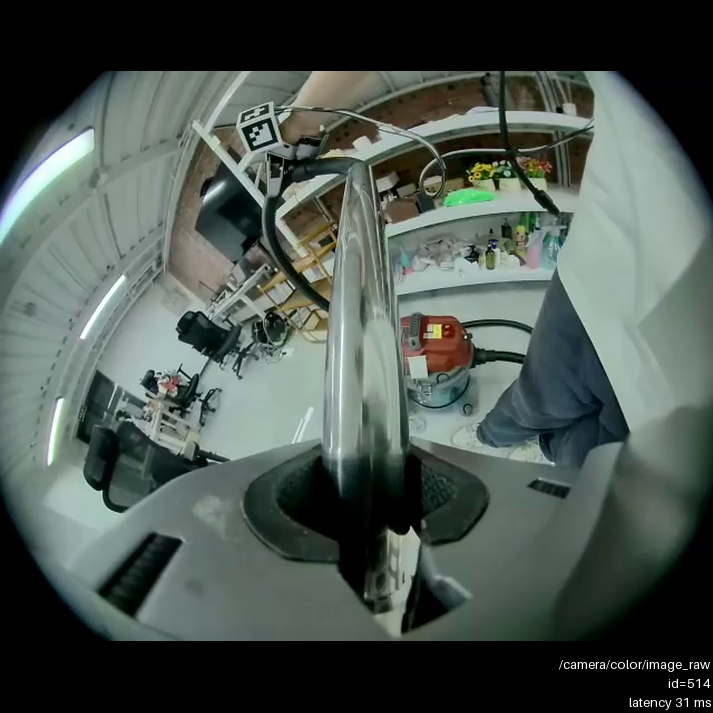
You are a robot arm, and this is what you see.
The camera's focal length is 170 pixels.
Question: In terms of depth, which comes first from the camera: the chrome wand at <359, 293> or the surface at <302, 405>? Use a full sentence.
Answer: Of the chrome wand at <359, 293> and the surface at <302, 405>, the shallower in depth is the chrome wand at <359, 293>.

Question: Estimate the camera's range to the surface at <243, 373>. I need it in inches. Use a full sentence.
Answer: In this image, the depth of the surface at <243, 373> is roughly 81.5 inches.

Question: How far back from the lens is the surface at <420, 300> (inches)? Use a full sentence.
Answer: The depth of the surface at <420, 300> is 48.5 inches.

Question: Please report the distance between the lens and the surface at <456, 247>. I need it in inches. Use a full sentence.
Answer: In this image, the depth of the surface at <456, 247> is roughly 38.5 inches.

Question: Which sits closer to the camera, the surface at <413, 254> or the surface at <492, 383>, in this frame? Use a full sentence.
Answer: In the comparison between the surface at <413, 254> and the surface at <492, 383>, the closer to the camera is the surface at <492, 383>.

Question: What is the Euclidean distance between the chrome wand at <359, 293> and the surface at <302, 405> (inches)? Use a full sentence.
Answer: The surface at <302, 405> lies at a distance from the chrome wand at <359, 293> of about 50.2 inches.

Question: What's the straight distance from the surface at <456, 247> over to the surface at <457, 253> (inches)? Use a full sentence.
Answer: The distance separating the surface at <456, 247> and the surface at <457, 253> is roughly 2.3 inches.

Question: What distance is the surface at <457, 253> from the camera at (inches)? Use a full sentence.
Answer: The surface at <457, 253> lies at roughly 38.0 inches from the camera.

